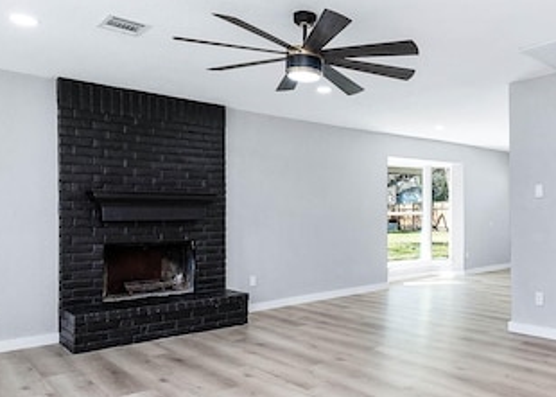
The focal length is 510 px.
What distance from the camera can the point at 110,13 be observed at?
3.44 meters

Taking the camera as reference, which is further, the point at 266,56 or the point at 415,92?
the point at 415,92

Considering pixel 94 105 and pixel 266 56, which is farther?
pixel 94 105

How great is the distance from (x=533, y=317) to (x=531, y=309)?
68mm

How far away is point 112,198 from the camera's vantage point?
5.21 m

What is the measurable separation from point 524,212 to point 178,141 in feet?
12.1

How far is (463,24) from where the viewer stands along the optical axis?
3.26 meters

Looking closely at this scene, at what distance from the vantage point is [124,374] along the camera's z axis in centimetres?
393

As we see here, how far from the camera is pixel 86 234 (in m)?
5.21

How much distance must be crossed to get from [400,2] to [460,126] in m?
4.52

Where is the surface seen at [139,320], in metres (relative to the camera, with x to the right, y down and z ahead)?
(-1.23, 1.13, 4.91)

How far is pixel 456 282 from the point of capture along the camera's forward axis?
7.78 metres

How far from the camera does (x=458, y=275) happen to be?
8535 mm

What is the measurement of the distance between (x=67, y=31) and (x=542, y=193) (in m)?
4.07

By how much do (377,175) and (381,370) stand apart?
434cm

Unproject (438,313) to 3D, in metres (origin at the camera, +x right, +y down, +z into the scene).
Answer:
(1.89, 1.34, 5.62)

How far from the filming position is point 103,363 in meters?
4.25

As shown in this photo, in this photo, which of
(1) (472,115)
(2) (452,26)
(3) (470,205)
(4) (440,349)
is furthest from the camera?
(3) (470,205)

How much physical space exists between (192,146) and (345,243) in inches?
102

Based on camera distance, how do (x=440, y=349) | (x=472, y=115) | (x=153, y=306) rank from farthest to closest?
(x=472, y=115), (x=153, y=306), (x=440, y=349)

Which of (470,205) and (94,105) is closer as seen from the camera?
(94,105)

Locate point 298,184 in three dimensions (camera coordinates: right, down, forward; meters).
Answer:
(0.32, -0.18, 6.73)

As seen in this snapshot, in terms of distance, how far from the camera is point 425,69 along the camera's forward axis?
14.1 feet
